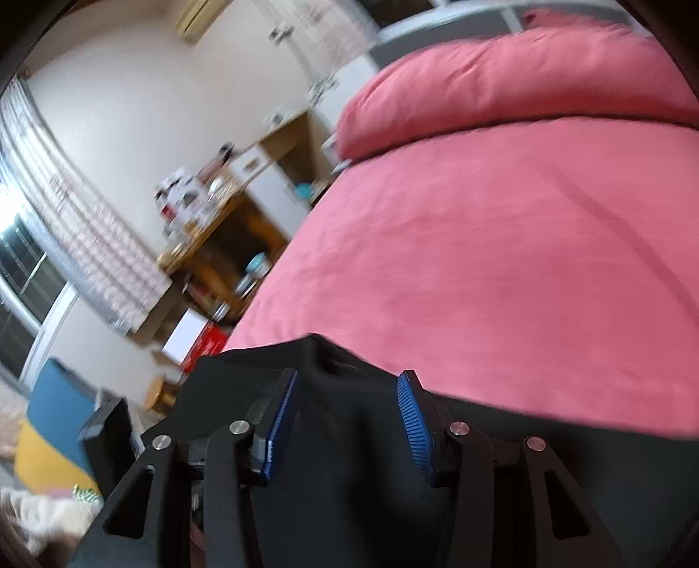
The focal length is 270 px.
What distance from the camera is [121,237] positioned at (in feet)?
3.159

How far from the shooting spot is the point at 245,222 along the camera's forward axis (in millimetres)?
1413

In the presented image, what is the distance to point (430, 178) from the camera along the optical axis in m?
0.434

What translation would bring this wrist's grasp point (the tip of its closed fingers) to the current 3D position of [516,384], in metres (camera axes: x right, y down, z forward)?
(0.125, 0.023, 0.036)

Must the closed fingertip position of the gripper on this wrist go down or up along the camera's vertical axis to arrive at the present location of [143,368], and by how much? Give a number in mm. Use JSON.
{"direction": "down", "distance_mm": 346}

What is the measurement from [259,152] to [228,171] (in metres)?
0.266

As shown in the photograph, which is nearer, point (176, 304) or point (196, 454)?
point (196, 454)

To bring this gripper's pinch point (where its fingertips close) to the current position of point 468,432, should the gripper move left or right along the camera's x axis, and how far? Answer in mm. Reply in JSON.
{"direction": "right", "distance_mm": 37}

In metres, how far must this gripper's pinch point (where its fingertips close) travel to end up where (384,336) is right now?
0.147

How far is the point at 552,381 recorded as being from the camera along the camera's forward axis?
0.149m

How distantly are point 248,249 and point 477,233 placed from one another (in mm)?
1575

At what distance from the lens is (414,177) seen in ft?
1.538

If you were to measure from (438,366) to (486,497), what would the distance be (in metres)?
0.174

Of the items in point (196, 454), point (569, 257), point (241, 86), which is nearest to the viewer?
point (196, 454)

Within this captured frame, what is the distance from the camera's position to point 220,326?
121.3cm

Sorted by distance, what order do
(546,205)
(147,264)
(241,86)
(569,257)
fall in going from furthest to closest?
(241,86)
(147,264)
(546,205)
(569,257)

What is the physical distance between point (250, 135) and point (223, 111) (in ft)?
1.095

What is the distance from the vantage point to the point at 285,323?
39.3cm

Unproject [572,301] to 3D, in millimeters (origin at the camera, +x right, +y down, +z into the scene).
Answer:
(191, -3, 169)

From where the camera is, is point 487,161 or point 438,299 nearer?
point 438,299

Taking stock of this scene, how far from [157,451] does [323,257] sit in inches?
16.71

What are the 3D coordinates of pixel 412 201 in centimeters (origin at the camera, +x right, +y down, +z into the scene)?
(10.7, -17.0, 41.0)

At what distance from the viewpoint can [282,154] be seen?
1.703 meters

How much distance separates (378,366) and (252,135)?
7.541ft

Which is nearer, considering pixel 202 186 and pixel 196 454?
pixel 196 454

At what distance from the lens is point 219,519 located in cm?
4.0

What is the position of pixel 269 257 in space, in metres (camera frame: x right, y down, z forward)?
(-0.448, -0.272, 1.485)
